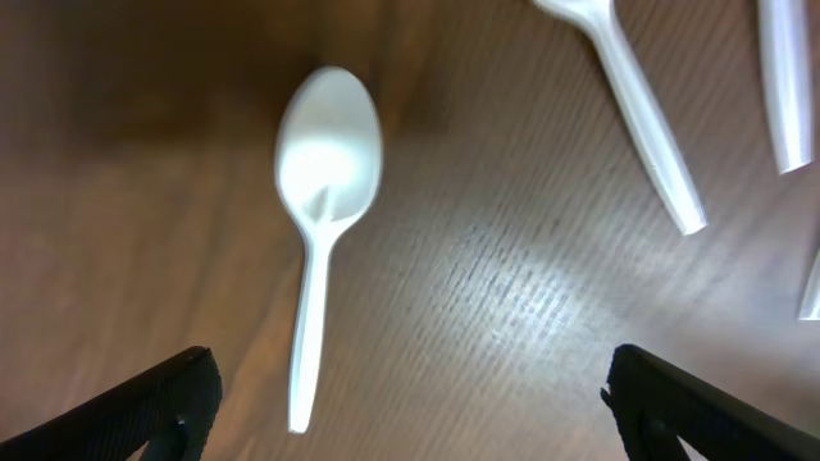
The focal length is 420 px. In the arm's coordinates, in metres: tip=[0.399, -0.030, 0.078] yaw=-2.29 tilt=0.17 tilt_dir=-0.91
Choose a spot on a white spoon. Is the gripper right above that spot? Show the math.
White spoon: pixel (328, 149)
Where the gripper would land: (400, 257)
Offset right in the picture: about -0.027 m
Offset up in the picture: about 0.046 m
Picture right, in the arm's axes = (cos(yaw), sin(yaw)) = (cos(-2.29), sin(-2.29)) = (-0.659, -0.752)
Picture up, in the arm's axes = (-sin(yaw), cos(yaw)) = (0.752, -0.659)
Move = offset right * picture right + offset up * picture up = -0.027 * (-0.659, -0.752) + 0.046 * (0.752, -0.659) = (0.052, -0.010) m
Target = tip + move = (0.399, -0.030) + (0.052, -0.010) = (0.451, -0.040) m
Length of the move = sqrt(0.052^2 + (-0.010)^2) = 0.053 m
Lined up (within 0.02 m)? 0.053 >= 0.02, so no
